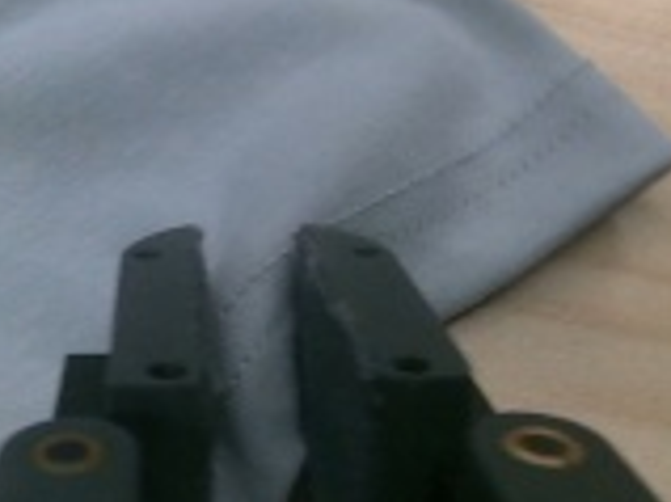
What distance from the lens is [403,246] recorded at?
0.342 feet

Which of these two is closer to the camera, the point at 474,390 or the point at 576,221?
the point at 474,390

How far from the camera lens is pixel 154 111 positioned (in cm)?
11.4

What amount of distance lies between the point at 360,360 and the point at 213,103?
0.052 m

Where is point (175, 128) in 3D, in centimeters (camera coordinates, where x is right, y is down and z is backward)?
(-2.0, -1.5, -11.3)

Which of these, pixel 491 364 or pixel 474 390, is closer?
pixel 474 390

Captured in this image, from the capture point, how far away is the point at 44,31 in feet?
0.396

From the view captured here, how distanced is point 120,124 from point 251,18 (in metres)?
0.023

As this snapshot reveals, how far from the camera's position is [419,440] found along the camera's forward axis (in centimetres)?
7.4

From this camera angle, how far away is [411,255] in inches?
4.07

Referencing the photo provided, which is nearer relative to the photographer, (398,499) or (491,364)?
(398,499)

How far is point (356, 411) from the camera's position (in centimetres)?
7.7

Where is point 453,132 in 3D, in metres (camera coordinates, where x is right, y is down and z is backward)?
(0.013, -0.014, -0.113)

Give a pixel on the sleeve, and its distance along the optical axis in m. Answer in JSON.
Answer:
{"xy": [453, 145], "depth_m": 0.113}

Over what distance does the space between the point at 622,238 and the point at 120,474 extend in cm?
7.7

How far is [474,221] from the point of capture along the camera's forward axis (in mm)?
106

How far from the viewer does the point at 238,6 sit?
0.123 meters
